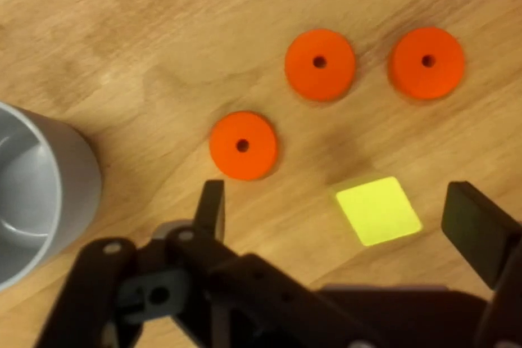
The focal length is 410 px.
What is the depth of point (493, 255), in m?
0.128
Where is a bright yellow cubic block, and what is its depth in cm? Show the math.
Position in the image: (376, 206)
Edge pixels: (349, 220), (409, 202)
Span in the image = sqrt((409 - 349)^2 + (220 - 202)^2) = 63 px
Physical span: about 2.9 cm
Depth = focal length * physical span / span in the image = 410 * 2.9 / 63 = 18.9 cm
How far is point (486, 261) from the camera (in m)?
0.131
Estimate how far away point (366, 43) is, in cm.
22.4
